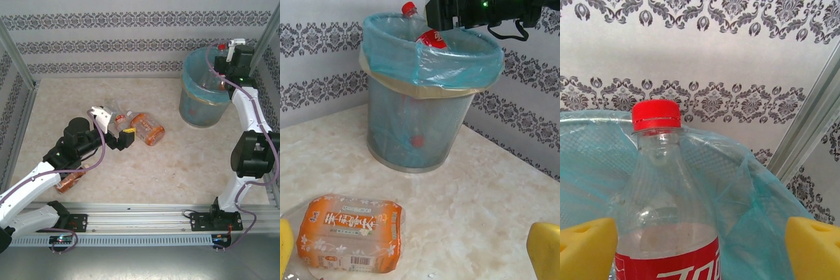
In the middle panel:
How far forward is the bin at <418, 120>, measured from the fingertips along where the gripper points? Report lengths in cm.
About 36.1 centimetres along the axis.
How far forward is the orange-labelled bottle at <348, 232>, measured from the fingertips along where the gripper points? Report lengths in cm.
About 17.1 centimetres along the axis.
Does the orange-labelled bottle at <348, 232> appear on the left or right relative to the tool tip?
Left, no doubt.
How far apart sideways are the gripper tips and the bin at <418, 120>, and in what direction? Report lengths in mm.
From here, 16 millimetres right.
